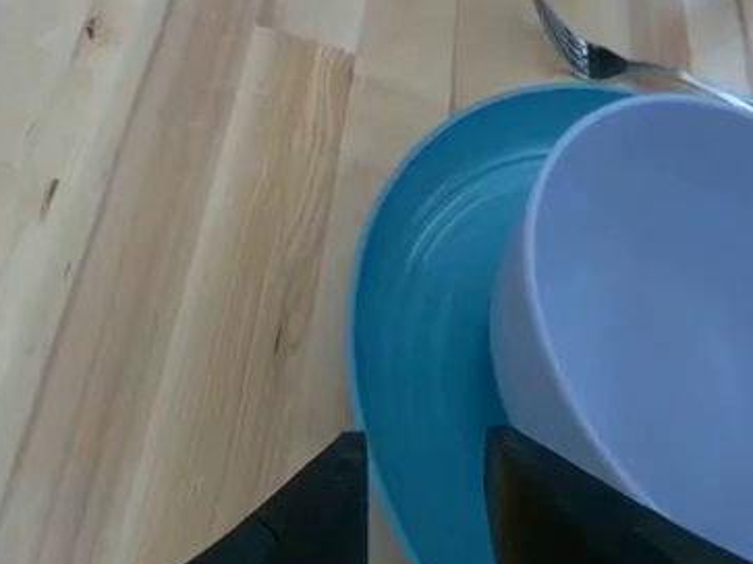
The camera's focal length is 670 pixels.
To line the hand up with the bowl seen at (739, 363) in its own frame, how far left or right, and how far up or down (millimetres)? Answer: Right by 128mm, then down by 36mm
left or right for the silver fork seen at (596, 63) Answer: Right
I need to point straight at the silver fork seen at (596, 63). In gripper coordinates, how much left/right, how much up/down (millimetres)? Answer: Right by 105mm, then up by 72mm
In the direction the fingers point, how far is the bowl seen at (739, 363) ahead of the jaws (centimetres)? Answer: ~13.1cm
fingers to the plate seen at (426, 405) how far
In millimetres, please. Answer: ~112mm
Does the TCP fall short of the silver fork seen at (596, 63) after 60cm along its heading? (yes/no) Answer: No
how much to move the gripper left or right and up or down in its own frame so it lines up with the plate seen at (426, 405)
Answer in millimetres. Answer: Right by 11mm, then down by 40mm
